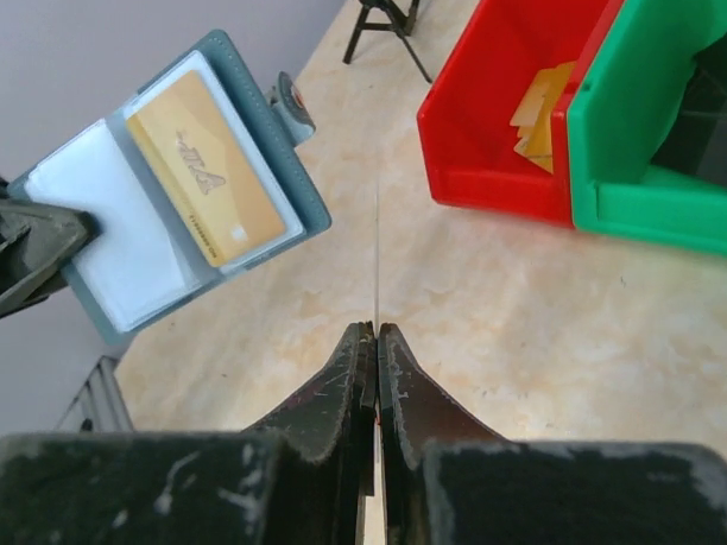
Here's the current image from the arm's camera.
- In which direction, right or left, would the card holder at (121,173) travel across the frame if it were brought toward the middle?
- Right.
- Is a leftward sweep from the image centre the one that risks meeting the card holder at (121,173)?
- Yes.
